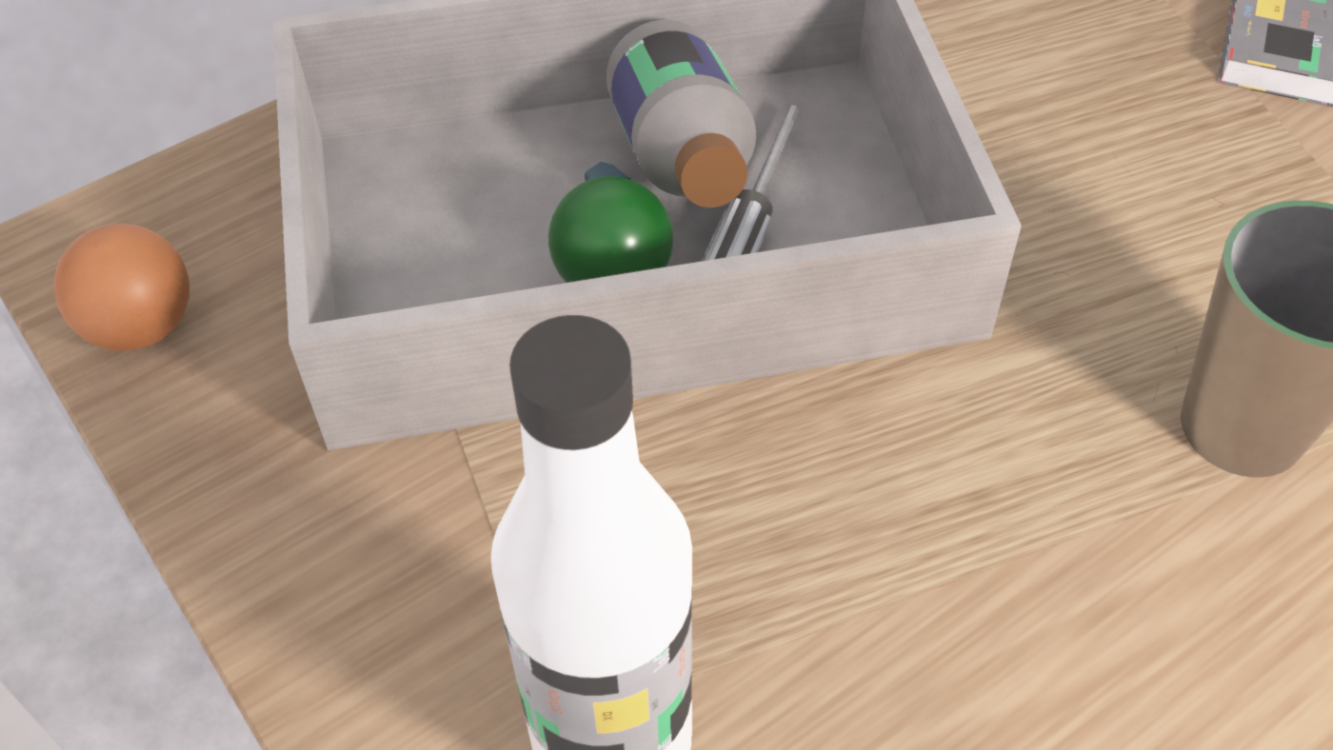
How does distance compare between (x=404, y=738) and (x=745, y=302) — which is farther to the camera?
(x=745, y=302)

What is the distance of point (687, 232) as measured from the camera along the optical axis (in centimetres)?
68.6

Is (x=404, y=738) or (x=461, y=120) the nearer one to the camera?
(x=404, y=738)

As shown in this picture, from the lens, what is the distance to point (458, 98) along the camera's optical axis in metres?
0.725

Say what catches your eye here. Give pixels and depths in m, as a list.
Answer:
- cup (1257, 361): 0.539 m
- ball (121, 286): 0.611 m

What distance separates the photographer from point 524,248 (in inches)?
26.82

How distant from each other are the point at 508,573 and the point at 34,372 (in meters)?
1.566

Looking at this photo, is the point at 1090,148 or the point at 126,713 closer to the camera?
the point at 1090,148

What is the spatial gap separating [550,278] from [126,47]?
0.540 m

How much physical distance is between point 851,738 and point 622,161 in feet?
1.041

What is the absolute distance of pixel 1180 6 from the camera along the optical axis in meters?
0.789

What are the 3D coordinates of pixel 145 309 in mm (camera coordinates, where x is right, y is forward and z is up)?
(-226, 618, 28)

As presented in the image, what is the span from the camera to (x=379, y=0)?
45.35 inches

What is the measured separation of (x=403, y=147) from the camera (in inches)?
28.52

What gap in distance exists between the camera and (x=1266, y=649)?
55.4 cm

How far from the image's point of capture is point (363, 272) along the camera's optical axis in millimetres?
674

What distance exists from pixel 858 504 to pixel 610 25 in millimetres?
276

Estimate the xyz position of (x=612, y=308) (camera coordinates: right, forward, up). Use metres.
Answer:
(-0.022, 0.579, 0.027)
